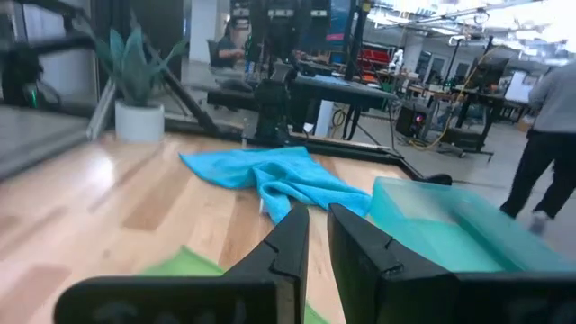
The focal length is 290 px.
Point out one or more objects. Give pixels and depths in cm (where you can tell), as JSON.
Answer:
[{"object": "sky-blue towel", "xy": [269, 175], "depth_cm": 51.4}, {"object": "see-through teal basket", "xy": [450, 224]}]

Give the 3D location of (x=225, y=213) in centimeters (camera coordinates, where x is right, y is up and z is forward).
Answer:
(-9.3, -7.4, 43.2)

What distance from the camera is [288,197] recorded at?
50.0cm

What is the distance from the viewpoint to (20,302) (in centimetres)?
24.7

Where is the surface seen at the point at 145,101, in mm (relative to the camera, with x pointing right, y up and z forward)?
(-310, 136, 629)

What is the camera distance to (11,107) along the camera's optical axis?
2.238 feet

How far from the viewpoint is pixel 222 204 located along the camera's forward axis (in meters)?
0.452

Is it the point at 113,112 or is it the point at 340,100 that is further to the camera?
the point at 340,100

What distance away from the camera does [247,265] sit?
0.203 ft

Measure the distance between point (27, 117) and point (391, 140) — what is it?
4.494 meters

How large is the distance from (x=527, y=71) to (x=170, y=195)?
18.584 feet

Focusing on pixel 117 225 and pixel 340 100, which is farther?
pixel 340 100

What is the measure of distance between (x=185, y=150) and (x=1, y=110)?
0.454 meters

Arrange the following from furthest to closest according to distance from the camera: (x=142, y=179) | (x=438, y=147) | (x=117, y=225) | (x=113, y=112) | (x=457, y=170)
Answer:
(x=438, y=147)
(x=457, y=170)
(x=113, y=112)
(x=142, y=179)
(x=117, y=225)

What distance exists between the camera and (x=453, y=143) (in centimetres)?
466.4

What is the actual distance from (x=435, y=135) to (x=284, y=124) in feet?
15.660

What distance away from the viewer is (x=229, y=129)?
77.3cm

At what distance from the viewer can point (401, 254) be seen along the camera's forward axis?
66 millimetres
